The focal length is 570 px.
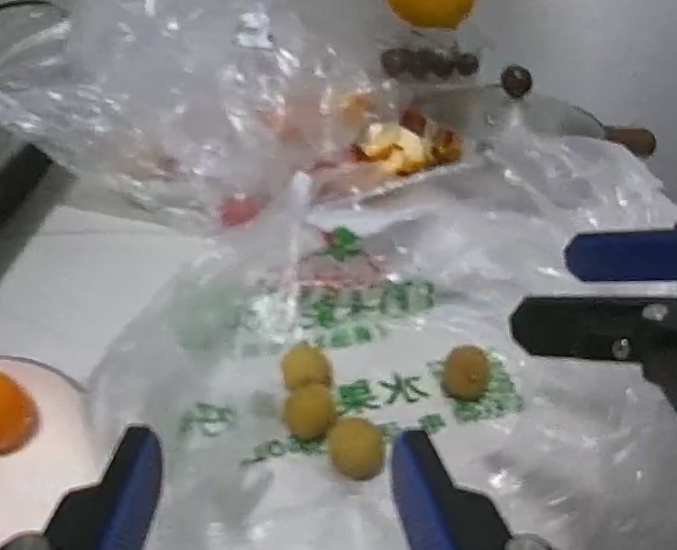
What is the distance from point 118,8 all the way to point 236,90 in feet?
0.357

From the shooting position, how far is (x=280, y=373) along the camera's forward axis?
0.965ft

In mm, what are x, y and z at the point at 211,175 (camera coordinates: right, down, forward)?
(-92, -74, 403)

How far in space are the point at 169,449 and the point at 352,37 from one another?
572mm

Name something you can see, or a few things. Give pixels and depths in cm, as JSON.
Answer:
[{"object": "printed bag", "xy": [367, 534], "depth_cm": 21.2}]

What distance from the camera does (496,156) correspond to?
1.033ft

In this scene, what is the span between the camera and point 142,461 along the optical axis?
0.100 meters

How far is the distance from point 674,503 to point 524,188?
187 millimetres

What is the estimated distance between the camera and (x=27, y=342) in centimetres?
31.6

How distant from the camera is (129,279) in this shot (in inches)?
14.75

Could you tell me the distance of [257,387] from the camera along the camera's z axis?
0.936 feet

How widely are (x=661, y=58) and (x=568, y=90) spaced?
0.188 meters

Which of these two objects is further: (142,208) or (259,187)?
(142,208)

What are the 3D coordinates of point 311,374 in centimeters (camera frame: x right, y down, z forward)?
(-1.3, 4.8, 27.2)

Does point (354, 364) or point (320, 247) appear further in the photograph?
point (320, 247)

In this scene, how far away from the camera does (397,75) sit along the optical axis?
0.591m

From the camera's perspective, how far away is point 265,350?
30.7 centimetres

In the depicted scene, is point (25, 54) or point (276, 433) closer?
point (276, 433)
